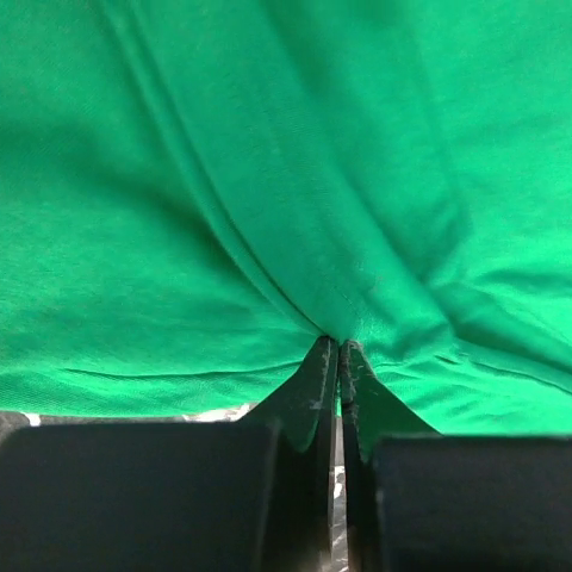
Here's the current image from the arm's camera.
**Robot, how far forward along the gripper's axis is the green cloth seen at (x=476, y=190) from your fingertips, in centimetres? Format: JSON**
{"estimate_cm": 6.1}

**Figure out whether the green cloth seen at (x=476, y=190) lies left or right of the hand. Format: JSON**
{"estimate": "right"}

